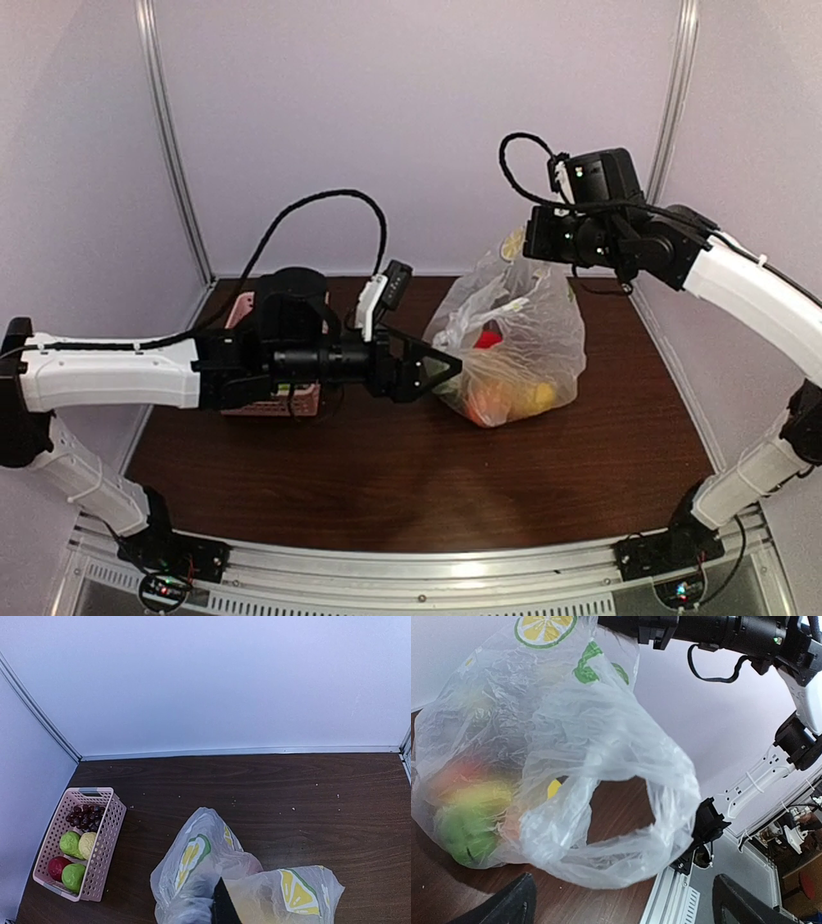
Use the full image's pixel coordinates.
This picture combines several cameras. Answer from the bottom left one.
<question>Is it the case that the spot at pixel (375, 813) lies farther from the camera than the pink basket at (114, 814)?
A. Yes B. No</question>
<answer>B</answer>
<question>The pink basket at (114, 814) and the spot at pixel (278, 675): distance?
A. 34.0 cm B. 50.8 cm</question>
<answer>B</answer>
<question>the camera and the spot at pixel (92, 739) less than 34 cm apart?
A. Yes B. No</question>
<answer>B</answer>
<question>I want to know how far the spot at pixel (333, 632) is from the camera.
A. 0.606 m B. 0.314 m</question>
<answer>B</answer>
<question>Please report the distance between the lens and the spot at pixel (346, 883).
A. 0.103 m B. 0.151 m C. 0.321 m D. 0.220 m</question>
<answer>C</answer>
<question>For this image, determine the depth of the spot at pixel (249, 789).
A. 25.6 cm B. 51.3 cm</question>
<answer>B</answer>
